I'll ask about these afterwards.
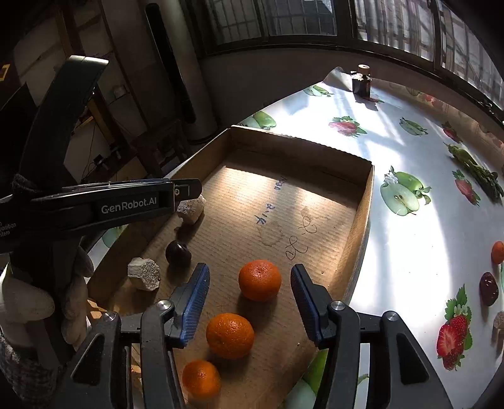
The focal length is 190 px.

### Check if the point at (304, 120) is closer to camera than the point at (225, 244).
No.

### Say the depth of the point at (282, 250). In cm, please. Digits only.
17.5

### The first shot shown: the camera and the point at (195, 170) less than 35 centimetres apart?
Yes.

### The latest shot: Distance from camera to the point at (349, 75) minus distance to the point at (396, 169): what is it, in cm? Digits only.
21.3

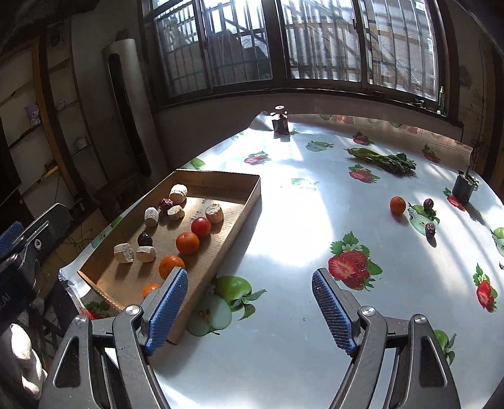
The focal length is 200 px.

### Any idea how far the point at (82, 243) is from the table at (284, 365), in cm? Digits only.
179.6

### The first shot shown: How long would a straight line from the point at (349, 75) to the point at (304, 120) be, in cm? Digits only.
35.7

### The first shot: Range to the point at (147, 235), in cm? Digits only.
20.5

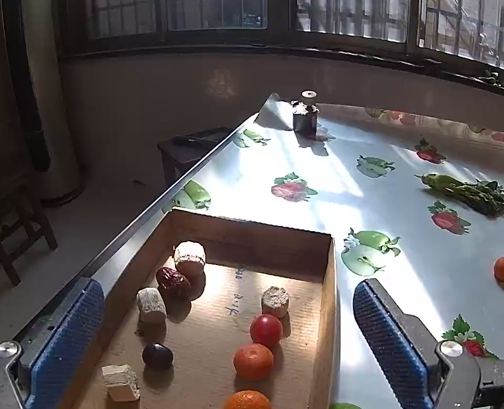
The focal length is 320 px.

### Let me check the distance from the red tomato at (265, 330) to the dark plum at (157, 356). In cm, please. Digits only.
9.7

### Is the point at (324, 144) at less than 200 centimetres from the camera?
Yes.

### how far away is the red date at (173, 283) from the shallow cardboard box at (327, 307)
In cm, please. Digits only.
15.5

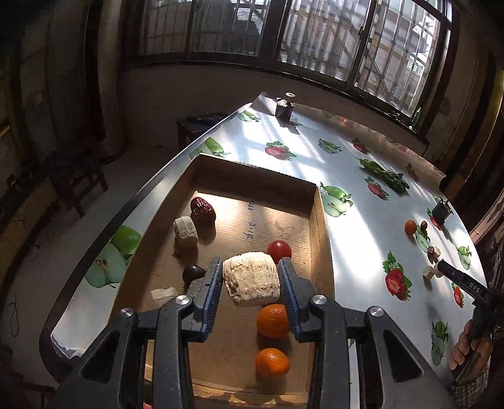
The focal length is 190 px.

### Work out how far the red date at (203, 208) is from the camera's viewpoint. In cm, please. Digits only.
23.8

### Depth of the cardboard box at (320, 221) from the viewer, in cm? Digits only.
26.0

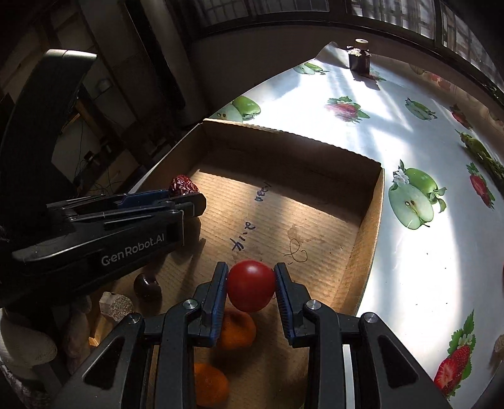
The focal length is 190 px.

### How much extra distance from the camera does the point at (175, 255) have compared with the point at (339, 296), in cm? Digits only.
4.9

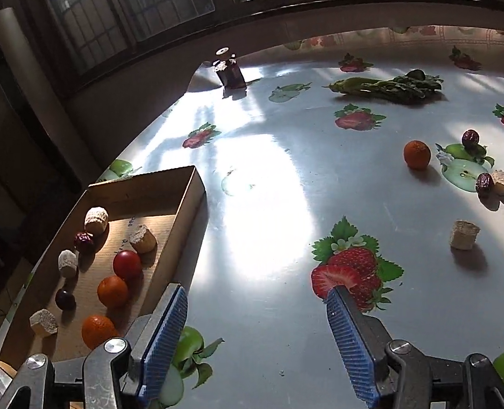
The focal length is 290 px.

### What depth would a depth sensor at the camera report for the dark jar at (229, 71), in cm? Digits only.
63.9

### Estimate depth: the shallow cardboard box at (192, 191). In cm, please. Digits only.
32.5

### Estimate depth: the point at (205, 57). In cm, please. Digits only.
132.0

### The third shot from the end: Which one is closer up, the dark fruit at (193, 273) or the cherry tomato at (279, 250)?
dark fruit

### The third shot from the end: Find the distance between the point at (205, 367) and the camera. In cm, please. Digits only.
13.7

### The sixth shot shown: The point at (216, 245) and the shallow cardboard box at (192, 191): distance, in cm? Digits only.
7.5

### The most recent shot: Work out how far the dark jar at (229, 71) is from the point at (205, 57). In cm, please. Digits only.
82.8

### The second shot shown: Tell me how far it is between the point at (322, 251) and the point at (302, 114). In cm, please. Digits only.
62.0

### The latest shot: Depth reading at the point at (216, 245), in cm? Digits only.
28.9

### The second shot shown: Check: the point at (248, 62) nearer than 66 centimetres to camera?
No.

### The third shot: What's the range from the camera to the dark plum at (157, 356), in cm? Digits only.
24.6

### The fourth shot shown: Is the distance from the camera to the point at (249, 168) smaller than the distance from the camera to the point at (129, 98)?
Yes.

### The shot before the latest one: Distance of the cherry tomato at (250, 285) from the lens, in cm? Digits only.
9.8

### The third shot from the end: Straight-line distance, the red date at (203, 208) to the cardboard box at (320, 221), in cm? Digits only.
16.0

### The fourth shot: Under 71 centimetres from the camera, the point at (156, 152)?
No.

